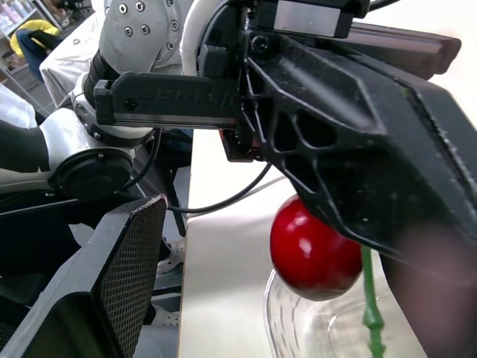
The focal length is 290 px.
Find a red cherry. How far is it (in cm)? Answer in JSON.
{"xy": [317, 261], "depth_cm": 8.3}
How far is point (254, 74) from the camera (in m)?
0.077
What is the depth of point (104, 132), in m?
0.233
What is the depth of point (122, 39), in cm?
16.7
